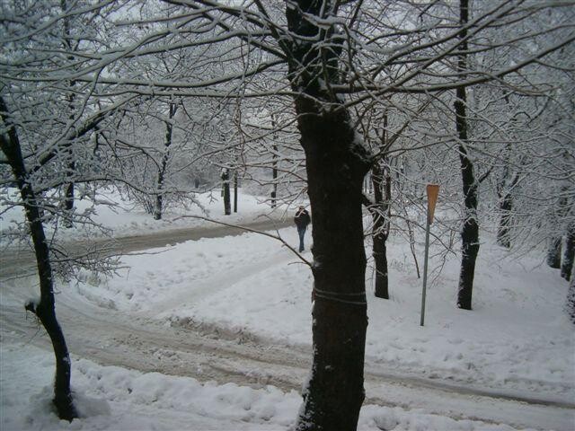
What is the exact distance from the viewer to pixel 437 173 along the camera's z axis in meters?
10.3

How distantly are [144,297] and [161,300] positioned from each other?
1.64 feet

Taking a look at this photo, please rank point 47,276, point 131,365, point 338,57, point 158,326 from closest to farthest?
point 338,57 < point 47,276 < point 131,365 < point 158,326

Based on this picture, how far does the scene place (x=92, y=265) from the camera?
4887mm

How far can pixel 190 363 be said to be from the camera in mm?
6637

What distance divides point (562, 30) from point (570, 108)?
4.87ft

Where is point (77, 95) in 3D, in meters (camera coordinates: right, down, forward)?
(-2.43, -1.39, 4.23)

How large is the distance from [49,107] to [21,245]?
1959 mm

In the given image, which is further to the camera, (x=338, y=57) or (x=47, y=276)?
(x=47, y=276)

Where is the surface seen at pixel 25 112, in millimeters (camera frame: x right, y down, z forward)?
(-2919, -1146, 4074)

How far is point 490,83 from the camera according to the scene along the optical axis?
245 centimetres

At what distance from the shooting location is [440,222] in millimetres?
8891

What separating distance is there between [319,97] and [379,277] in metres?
7.86

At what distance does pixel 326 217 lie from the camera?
2.94 meters

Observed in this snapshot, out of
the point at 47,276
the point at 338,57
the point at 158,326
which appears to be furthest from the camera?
the point at 158,326

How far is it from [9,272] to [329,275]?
1076cm

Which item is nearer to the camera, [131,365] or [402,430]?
[402,430]

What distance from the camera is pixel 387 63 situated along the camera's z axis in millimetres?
2273

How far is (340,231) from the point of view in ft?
9.53

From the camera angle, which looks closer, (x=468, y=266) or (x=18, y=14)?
(x=18, y=14)

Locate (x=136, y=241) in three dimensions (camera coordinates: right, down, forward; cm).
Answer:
(-679, 115, 1639)

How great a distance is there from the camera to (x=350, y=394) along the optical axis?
2.94 metres

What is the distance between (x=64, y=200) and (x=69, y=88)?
7.66 feet
